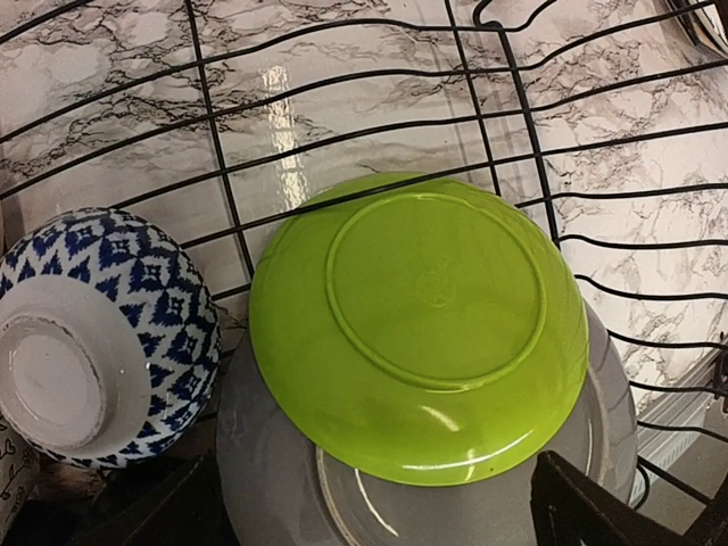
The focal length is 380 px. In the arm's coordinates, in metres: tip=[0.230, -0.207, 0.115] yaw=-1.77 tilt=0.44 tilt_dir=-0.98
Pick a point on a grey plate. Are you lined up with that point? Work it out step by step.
Grey plate: pixel (289, 494)
Where the gripper would land: (347, 431)
Gap right in the picture ≈ -0.022 m
Gap up in the picture ≈ -0.027 m
Picture right, in the arm's axes = (cos(yaw), sin(yaw)) = (cos(-1.77), sin(-1.77)) = (-0.198, -0.980)
Picture up, in the arm's axes = (-sin(yaw), cos(yaw)) = (0.980, -0.198)
Move = gap right * picture right + gap up * picture up = -0.022 * (-0.198, -0.980) + (-0.027) * (0.980, -0.198) = (-0.022, 0.027) m
Goal = tip + move = (0.230, -0.207) + (-0.022, 0.027) = (0.208, -0.180) m
Length of the move = sqrt((-0.022)^2 + 0.027^2) = 0.035 m
Lined up (within 0.02 m)? 0.035 >= 0.02, so no
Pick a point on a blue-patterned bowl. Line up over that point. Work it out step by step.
Blue-patterned bowl: pixel (109, 332)
Where the gripper would land: (347, 431)
Gap right in the picture ≈ -0.076 m
Gap up in the picture ≈ 0.037 m
Picture right, in the arm's axes = (cos(yaw), sin(yaw)) = (cos(-1.77), sin(-1.77)) = (-0.198, -0.980)
Picture up, in the arm's axes = (-sin(yaw), cos(yaw)) = (0.980, -0.198)
Move = gap right * picture right + gap up * picture up = -0.076 * (-0.198, -0.980) + 0.037 * (0.980, -0.198) = (0.051, 0.067) m
Goal = tip + move = (0.230, -0.207) + (0.051, 0.067) = (0.281, -0.140) m
Length of the move = sqrt(0.051^2 + 0.067^2) = 0.084 m
Lined up to begin with (within 0.02 m)? 0.084 >= 0.02, so no
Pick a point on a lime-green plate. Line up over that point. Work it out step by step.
Lime-green plate: pixel (418, 319)
Where the gripper would land: (347, 431)
Gap right in the picture ≈ 0.030 m
Gap up in the picture ≈ 0.034 m
Picture right, in the arm's axes = (cos(yaw), sin(yaw)) = (cos(-1.77), sin(-1.77)) = (-0.198, -0.980)
Picture up, in the arm's axes = (-sin(yaw), cos(yaw)) = (0.980, -0.198)
Move = gap right * picture right + gap up * picture up = 0.030 * (-0.198, -0.980) + 0.034 * (0.980, -0.198) = (0.027, -0.036) m
Goal = tip + move = (0.230, -0.207) + (0.027, -0.036) = (0.257, -0.243) m
Length of the move = sqrt(0.027^2 + (-0.036)^2) = 0.045 m
Lined up to begin with (within 0.02 m)? 0.045 >= 0.02, so no
